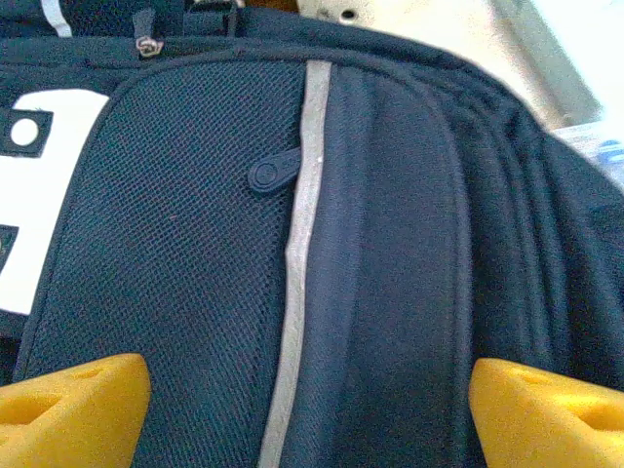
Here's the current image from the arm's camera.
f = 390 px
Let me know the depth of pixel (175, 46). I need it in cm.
Roughly 20.1 centimeters from the viewpoint.
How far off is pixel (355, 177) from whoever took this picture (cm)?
Close to 13.1 centimeters.
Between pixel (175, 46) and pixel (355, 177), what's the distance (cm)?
It's about 13.6 centimeters.
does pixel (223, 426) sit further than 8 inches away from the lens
no
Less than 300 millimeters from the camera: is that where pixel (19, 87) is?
yes
